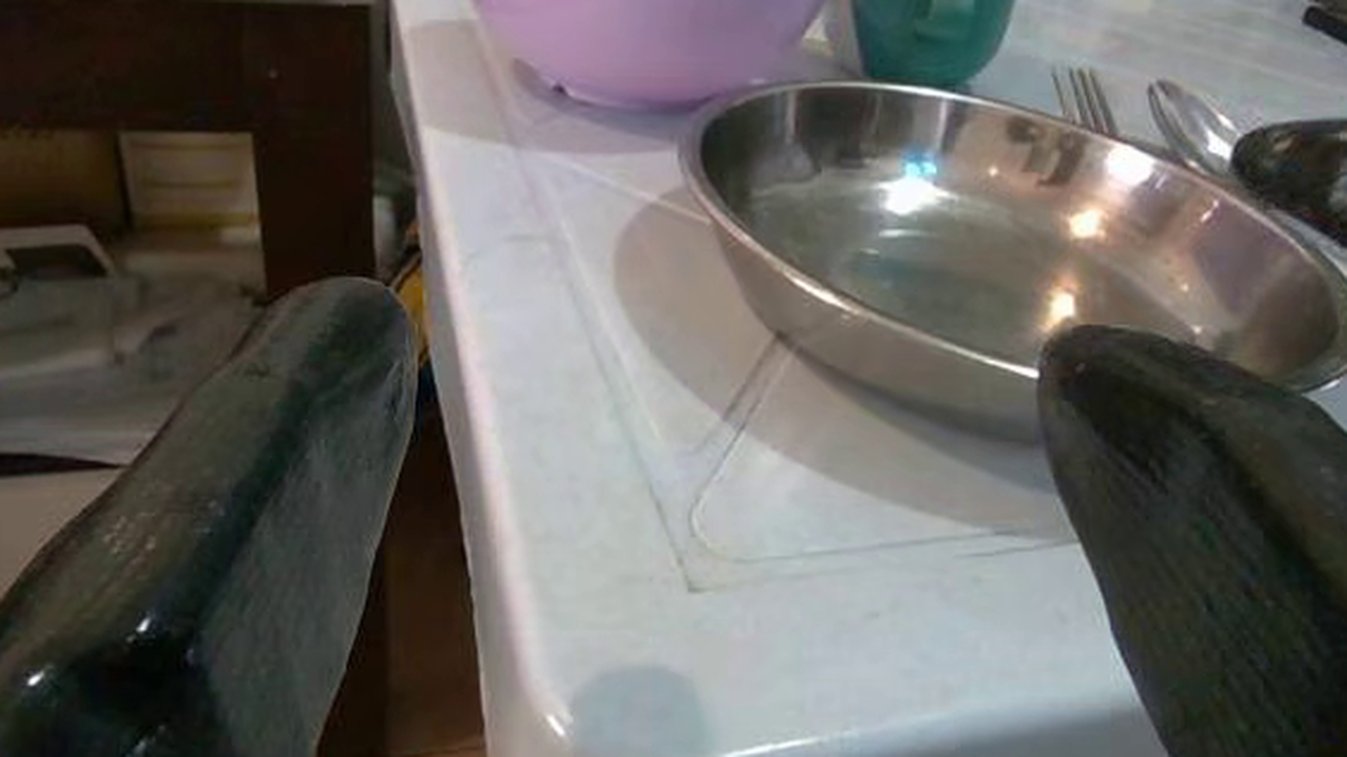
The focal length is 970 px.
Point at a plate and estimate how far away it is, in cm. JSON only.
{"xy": [1011, 251], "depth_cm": 27.3}
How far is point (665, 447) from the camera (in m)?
0.19
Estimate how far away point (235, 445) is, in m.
0.07
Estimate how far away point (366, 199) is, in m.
0.55
